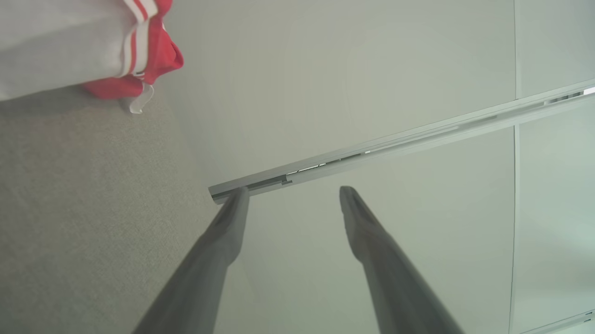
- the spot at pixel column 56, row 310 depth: 128 mm
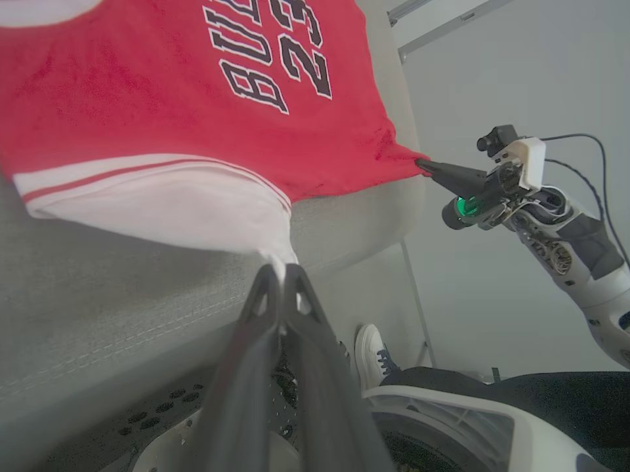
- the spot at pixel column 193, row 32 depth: 198 mm
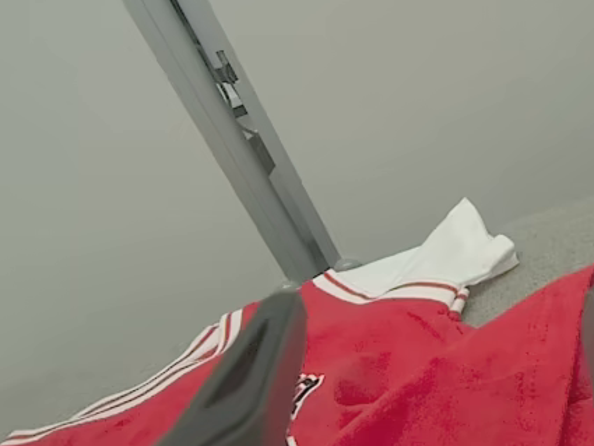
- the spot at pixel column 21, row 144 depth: 774 mm
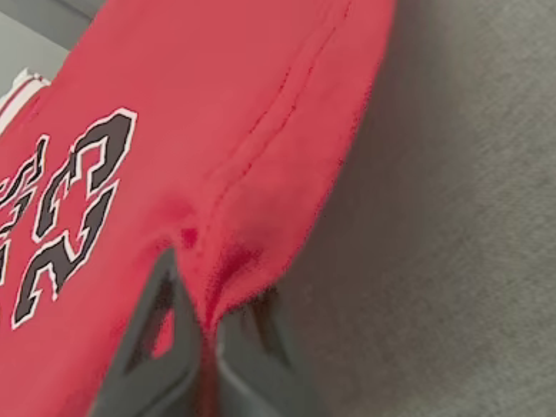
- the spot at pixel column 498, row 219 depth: 155 mm
